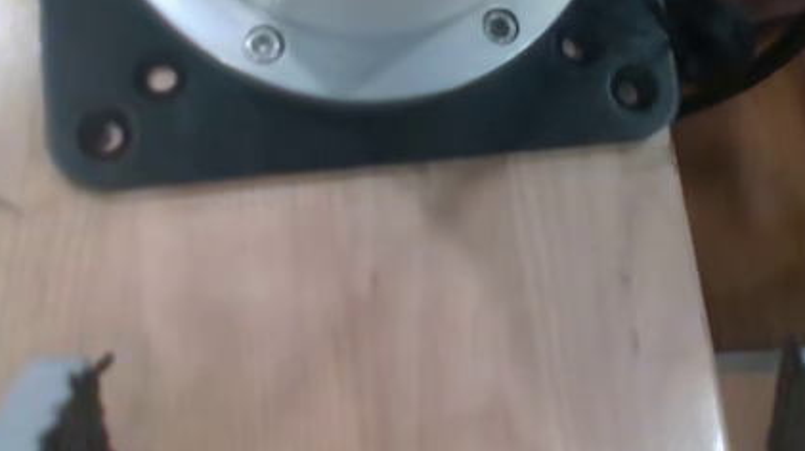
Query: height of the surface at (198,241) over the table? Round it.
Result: 0 inches.
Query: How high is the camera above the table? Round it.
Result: 10 inches.
